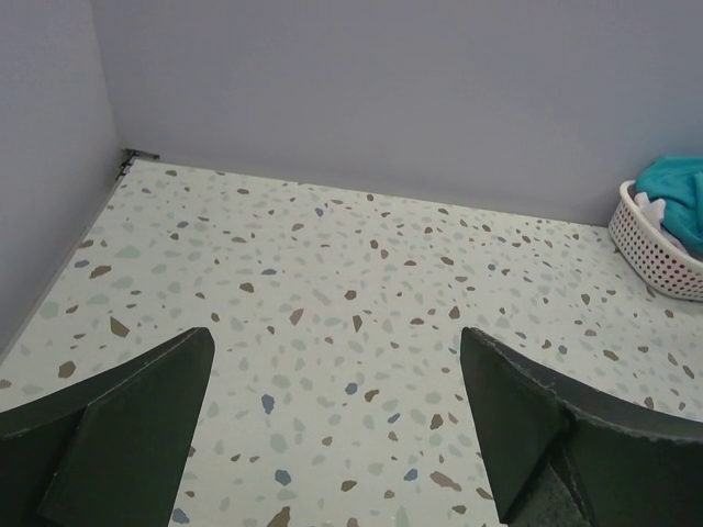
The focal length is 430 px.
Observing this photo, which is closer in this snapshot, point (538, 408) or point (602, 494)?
point (602, 494)

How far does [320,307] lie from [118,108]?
452mm

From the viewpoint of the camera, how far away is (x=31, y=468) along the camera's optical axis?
65 mm

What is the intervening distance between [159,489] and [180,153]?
2.265 feet

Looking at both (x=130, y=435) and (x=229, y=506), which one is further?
(x=229, y=506)

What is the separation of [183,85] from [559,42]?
0.552 m

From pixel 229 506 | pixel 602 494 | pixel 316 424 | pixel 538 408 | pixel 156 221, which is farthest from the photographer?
pixel 156 221

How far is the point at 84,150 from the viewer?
584 millimetres

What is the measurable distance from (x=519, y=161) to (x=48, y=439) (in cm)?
77.7

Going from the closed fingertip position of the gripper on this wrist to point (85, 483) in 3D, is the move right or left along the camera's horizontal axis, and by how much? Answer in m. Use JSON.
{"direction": "left", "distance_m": 0.042}

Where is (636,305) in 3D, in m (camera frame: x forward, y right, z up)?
(0.654, 0.429, -0.060)

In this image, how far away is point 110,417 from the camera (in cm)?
8.6

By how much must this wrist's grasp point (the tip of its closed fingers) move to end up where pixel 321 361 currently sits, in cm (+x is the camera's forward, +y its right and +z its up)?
(32.6, -3.3, -8.0)

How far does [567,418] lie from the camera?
0.076 metres

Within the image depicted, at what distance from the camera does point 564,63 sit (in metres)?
0.629

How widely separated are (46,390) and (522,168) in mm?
738

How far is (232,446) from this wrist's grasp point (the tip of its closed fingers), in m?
0.300

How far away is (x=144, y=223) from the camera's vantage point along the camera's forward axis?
0.574m

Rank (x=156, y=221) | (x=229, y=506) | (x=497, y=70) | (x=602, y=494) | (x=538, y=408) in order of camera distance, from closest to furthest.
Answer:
(x=602, y=494) → (x=538, y=408) → (x=229, y=506) → (x=156, y=221) → (x=497, y=70)

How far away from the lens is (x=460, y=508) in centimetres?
39.0

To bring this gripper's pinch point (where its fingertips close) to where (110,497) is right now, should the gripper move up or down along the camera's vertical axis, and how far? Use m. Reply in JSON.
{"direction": "down", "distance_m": 0.022}

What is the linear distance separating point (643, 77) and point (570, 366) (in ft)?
1.515

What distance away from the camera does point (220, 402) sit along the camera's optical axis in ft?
1.372

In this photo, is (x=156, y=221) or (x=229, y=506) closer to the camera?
(x=229, y=506)

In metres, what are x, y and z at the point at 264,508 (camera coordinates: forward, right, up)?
(0.360, -0.080, -0.205)

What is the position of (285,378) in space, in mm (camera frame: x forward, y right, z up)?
(452, -78, -117)

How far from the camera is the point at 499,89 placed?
652 millimetres
